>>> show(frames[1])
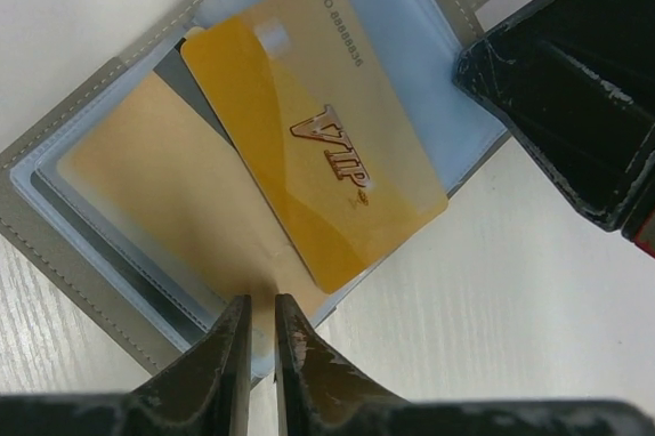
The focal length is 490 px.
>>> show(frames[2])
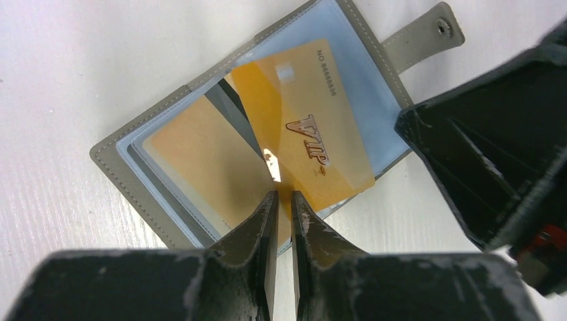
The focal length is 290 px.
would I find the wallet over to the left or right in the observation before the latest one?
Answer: Left.
